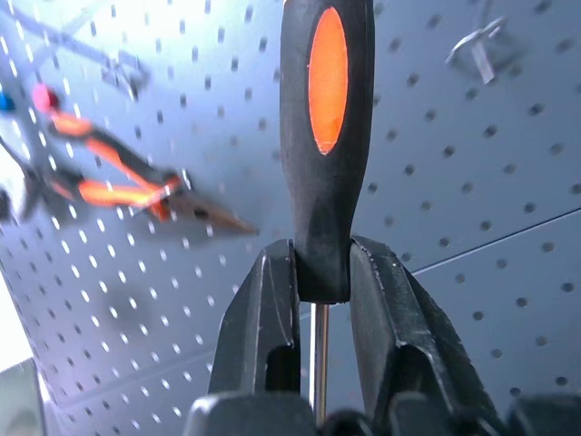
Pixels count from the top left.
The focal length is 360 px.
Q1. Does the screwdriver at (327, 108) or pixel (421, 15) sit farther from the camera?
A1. Pixel (421, 15) is further.

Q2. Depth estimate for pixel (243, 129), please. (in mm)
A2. The camera is 252 mm from pixel (243, 129).

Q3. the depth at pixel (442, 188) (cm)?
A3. 22 cm from the camera.

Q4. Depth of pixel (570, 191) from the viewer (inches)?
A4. Maybe 8 in.

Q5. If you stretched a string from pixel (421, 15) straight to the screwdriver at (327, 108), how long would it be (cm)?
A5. Somewhere around 17 cm.

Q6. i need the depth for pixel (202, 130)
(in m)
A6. Roughly 0.26 m from the viewpoint.

